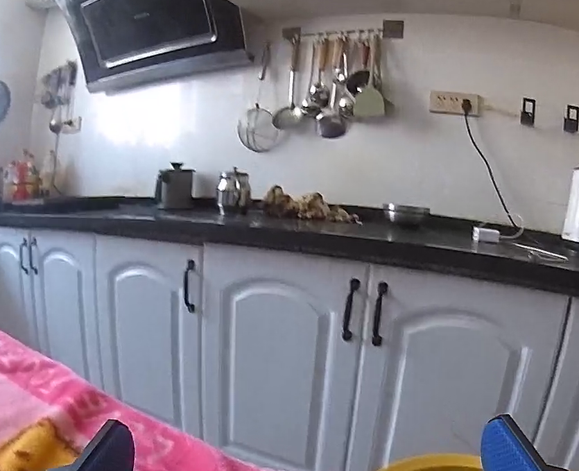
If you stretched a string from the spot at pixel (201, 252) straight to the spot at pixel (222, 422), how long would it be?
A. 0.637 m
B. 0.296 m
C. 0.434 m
C
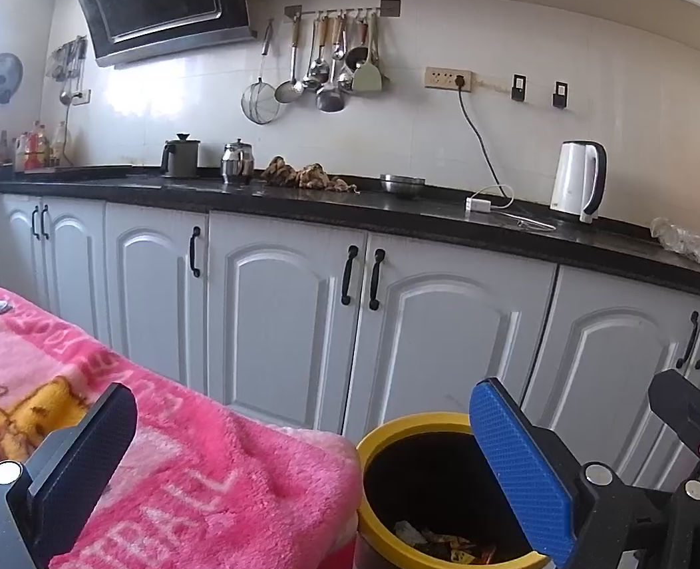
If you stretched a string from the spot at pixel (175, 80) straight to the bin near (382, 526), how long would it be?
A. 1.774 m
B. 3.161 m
A
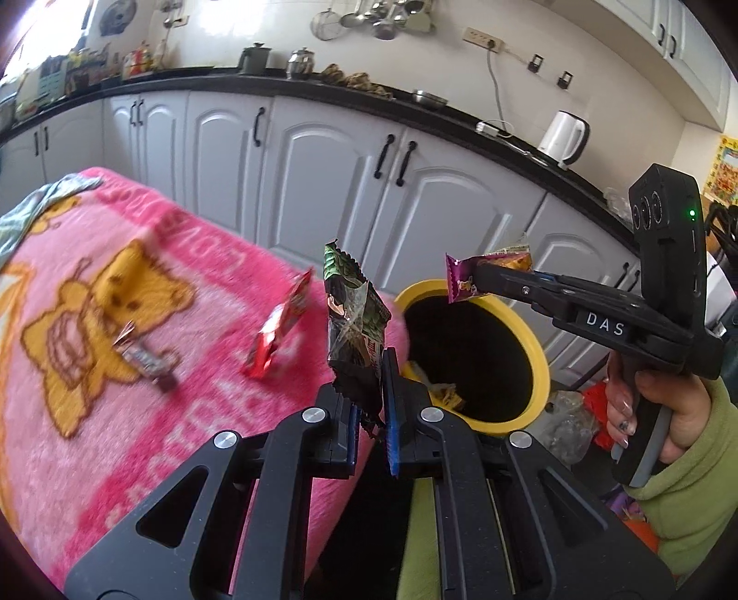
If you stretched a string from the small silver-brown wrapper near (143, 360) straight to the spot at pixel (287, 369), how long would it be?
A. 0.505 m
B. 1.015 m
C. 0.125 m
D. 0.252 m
C
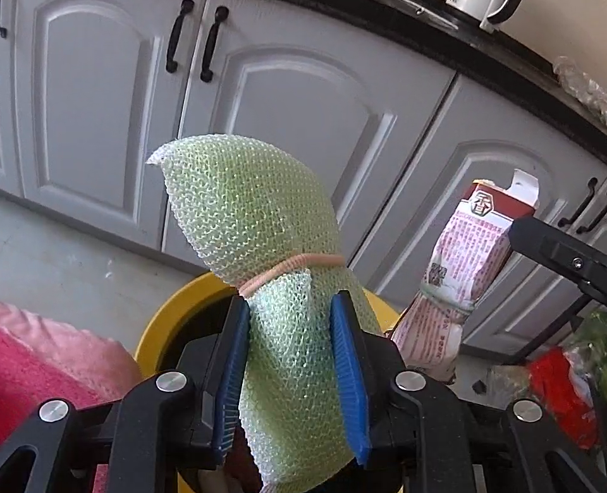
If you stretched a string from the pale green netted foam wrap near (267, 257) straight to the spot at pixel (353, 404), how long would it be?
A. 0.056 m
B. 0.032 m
A
